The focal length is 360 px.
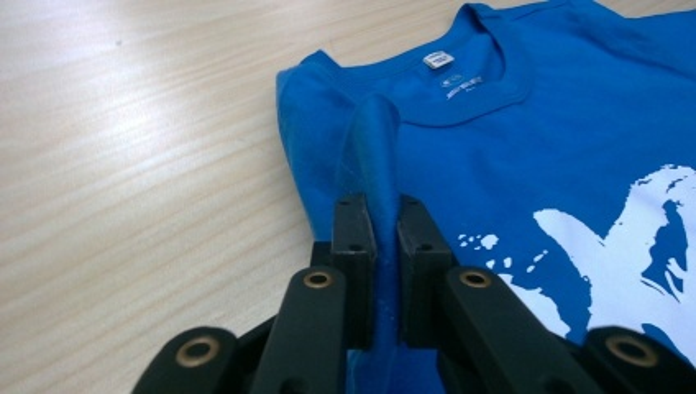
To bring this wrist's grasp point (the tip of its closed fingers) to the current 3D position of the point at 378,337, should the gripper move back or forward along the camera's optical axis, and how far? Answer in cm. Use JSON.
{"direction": "back", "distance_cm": 3.3}

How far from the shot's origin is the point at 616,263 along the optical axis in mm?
144

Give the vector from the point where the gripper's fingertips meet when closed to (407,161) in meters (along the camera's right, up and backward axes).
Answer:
(0.019, 0.025, -0.058)

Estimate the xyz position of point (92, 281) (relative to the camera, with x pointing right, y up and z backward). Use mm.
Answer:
(-97, -32, -134)

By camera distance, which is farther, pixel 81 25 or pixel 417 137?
pixel 81 25

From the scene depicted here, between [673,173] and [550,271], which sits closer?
[550,271]

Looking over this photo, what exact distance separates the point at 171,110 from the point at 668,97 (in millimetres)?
280

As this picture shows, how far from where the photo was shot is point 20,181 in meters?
0.158

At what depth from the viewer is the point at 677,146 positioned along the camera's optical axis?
18.2 cm

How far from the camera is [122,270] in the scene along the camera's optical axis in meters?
0.137

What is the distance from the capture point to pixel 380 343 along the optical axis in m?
0.080

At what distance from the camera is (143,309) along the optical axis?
0.421 ft

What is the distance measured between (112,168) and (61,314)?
0.222 ft

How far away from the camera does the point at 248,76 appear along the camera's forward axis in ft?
0.676

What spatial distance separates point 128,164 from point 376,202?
132mm

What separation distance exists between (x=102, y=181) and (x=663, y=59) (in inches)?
12.74

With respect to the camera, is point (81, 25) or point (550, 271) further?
point (81, 25)

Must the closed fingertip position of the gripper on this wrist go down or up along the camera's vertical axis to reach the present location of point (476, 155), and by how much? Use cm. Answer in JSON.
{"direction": "up", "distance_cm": 2.8}

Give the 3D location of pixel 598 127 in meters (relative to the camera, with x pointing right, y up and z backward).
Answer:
(0.135, 0.038, -0.190)

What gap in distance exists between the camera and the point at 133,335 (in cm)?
12.3

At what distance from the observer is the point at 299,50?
0.222 meters

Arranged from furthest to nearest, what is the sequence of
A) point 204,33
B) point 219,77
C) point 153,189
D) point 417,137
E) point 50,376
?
point 204,33 > point 219,77 > point 417,137 > point 153,189 > point 50,376

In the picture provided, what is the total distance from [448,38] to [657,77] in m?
0.127

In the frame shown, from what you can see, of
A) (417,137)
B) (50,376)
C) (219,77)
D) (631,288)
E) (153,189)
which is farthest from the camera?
(219,77)

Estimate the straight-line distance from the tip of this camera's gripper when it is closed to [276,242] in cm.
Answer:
5.2

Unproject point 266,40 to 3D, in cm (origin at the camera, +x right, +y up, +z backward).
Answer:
(-5.2, 10.1, -22.7)

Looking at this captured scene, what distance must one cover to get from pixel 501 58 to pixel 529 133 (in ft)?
0.216
